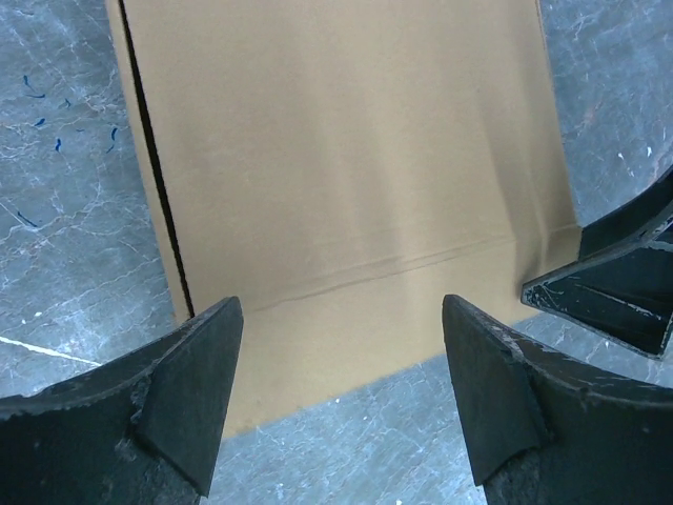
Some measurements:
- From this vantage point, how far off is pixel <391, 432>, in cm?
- 29.8 cm
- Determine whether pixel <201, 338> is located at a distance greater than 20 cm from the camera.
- no
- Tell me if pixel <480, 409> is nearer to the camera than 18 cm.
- yes
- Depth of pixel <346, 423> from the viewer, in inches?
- 11.2 in
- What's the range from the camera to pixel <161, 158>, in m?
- 0.180 m
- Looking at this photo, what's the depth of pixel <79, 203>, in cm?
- 22.1 cm
